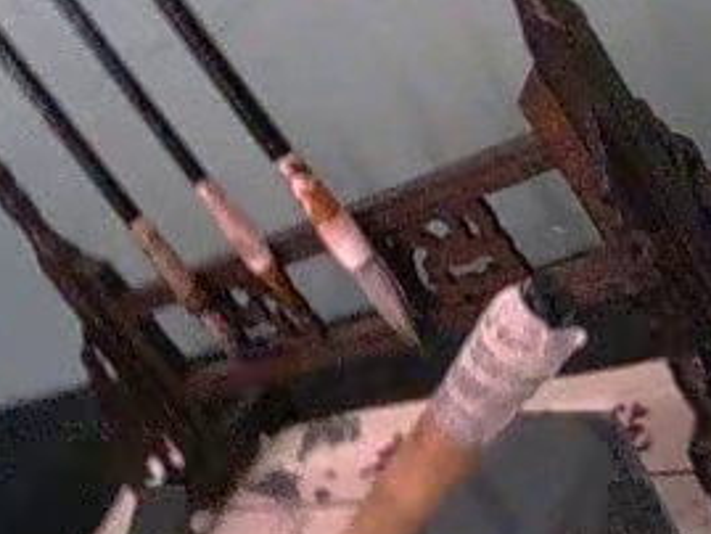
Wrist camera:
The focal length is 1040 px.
the spot at pixel (104, 416) range from camera: 18 inches.
the spot at pixel (204, 313) distance to camera: 16 inches.
the spot at pixel (329, 461) distance from the spot at pixel (445, 210): 6 inches.
measured depth of the spot at pixel (548, 479): 10 inches.
further back: the spot at pixel (445, 210) or the spot at pixel (329, 461): The spot at pixel (329, 461).
camera proximity the spot at pixel (207, 14) vs the spot at pixel (51, 498): The spot at pixel (207, 14).
